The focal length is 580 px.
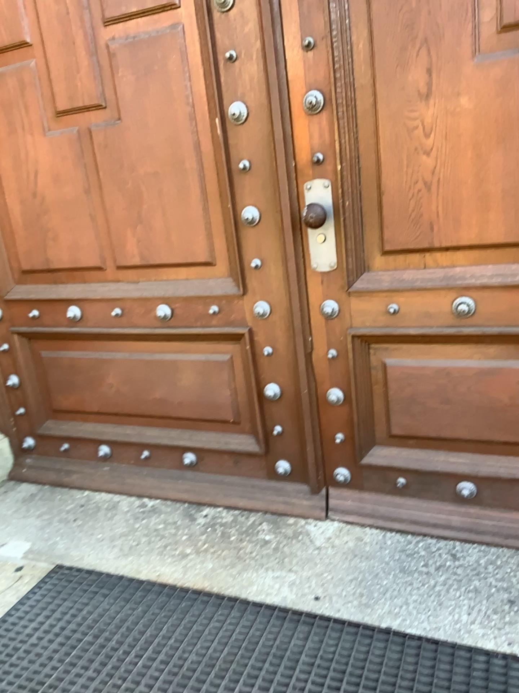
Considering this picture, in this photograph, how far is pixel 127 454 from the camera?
7.70ft

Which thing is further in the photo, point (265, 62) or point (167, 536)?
point (167, 536)

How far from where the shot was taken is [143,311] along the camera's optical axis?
6.90 ft

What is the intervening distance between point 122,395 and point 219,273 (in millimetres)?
673

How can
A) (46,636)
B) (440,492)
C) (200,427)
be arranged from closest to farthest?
(46,636)
(440,492)
(200,427)

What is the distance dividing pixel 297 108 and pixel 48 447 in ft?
5.71

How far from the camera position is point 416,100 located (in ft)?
5.09

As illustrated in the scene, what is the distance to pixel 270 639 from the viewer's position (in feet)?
5.04

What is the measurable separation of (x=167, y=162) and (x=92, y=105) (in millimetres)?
328

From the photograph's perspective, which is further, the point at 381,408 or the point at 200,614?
the point at 381,408

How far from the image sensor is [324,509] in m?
2.00

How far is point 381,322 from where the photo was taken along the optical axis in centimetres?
177

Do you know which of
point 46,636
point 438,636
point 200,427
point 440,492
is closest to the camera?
point 438,636

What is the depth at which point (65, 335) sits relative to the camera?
7.50 ft

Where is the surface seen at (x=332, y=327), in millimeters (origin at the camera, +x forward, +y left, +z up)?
(1824, -234, 36)

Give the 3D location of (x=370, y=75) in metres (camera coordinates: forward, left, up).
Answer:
(1.59, -0.31, 0.72)

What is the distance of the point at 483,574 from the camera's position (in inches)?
65.9

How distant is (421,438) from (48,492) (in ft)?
5.01

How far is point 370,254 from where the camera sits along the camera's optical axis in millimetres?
1733

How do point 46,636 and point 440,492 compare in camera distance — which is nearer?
point 46,636

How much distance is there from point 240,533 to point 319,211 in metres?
1.11

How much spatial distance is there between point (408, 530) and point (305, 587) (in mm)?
407

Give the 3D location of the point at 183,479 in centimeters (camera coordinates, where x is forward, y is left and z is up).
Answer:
(223, 29, -54)
